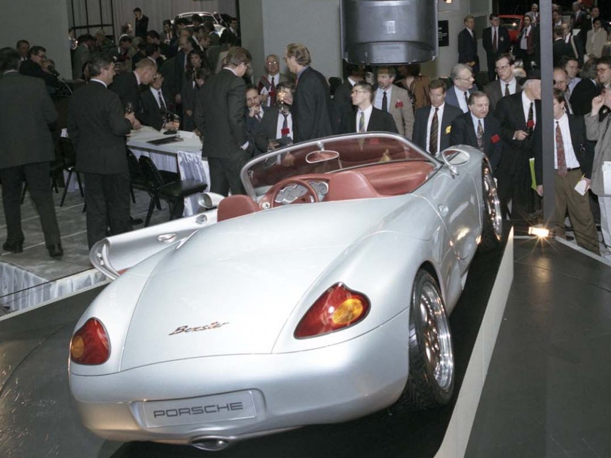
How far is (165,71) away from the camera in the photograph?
13.5 m

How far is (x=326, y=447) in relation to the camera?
3208 mm

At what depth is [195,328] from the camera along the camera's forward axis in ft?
9.85

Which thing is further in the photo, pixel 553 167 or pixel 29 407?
pixel 553 167

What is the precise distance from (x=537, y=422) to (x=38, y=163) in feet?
16.8

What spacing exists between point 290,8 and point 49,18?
565 cm

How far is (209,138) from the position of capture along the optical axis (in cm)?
789

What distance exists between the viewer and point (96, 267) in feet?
14.0

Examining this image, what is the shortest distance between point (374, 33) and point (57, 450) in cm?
435

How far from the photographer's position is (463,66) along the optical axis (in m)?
7.91

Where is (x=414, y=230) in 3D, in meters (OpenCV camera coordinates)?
(0.42, 0.01, 3.42)

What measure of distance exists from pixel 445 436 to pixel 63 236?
586 centimetres

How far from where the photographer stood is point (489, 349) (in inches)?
167

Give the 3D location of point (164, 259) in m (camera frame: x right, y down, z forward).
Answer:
(-0.56, 0.12, 3.61)

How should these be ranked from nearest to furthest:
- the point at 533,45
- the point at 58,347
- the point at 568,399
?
1. the point at 568,399
2. the point at 58,347
3. the point at 533,45

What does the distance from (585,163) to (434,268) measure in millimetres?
3733

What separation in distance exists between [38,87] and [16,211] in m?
1.06

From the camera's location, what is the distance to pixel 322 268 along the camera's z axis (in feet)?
10.3

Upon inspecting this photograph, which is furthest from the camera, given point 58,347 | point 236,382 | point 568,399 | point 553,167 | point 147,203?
point 147,203

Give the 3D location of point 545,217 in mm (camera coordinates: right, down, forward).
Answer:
(1780, -84, 6538)

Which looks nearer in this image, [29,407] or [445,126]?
[29,407]

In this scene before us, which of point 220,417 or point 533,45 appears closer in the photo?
point 220,417

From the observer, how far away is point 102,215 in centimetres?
747
